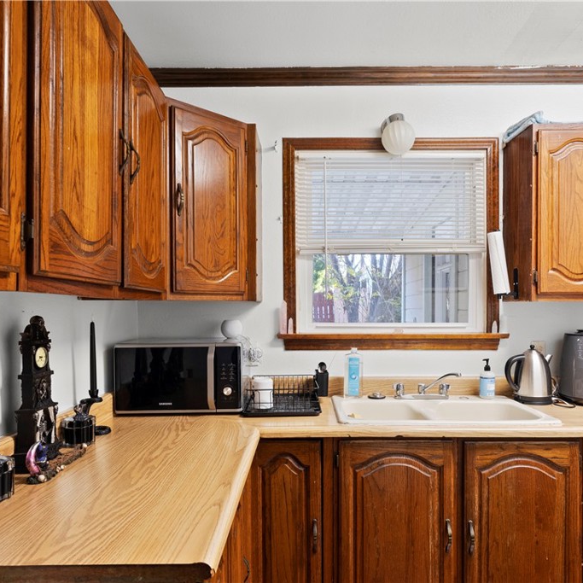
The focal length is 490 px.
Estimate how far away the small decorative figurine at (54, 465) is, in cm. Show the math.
Endpoints: (26, 453), (85, 453)
Physical size ≈ 16.3 cm
Size in pixels = 85 - 26 = 59 px
Distance = focal length × physical size / size in pixels = 490 × 16.3 / 59 = 135.4 cm
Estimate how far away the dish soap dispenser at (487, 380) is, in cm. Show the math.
Endpoints: (488, 358), (486, 398)
Physical size ≈ 18.4 cm
Size in pixels = √((488 - 486)² + (398 - 358)²) = 40 px
Distance = focal length × physical size / size in pixels = 490 × 18.4 / 40 = 225.4 cm
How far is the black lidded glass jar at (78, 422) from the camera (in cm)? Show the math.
Endpoints: (78, 404), (78, 444)
Physical size ≈ 13.0 cm
Size in pixels = 444 - 404 = 40 px
Distance = focal length × physical size / size in pixels = 490 × 13.0 / 40 = 159.2 cm
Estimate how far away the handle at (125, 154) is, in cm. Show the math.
Endpoints: (122, 128), (122, 174)
Physical size ≈ 12.4 cm
Size in pixels = 174 - 128 = 46 px
Distance = focal length × physical size / size in pixels = 490 × 12.4 / 46 = 132.1 cm
